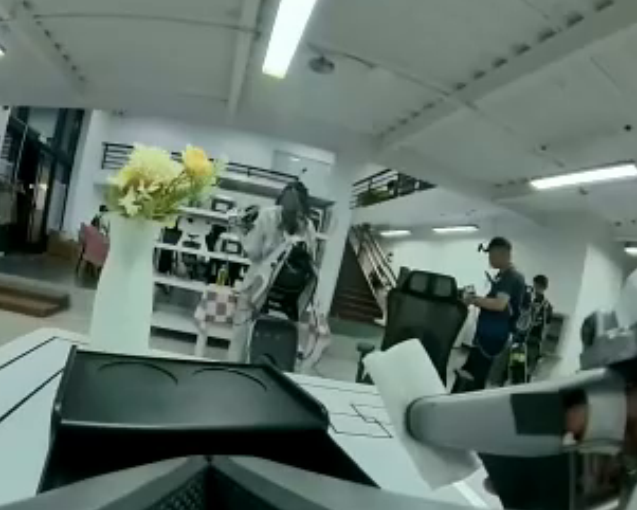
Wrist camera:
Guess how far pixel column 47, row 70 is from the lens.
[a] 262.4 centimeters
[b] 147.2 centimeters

a

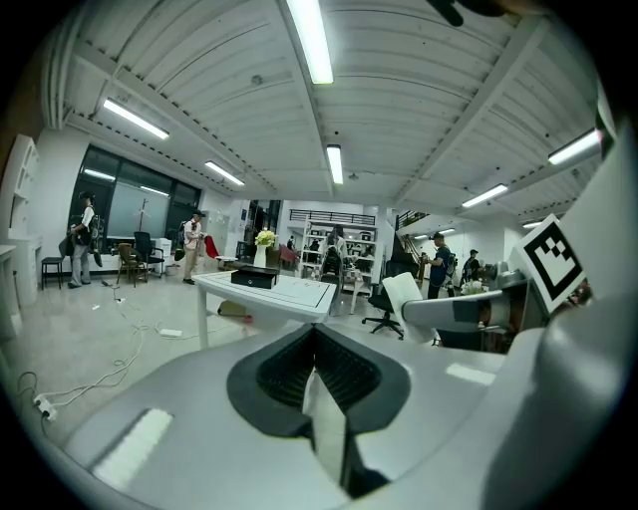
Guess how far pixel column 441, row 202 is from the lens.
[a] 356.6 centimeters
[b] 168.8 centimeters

a

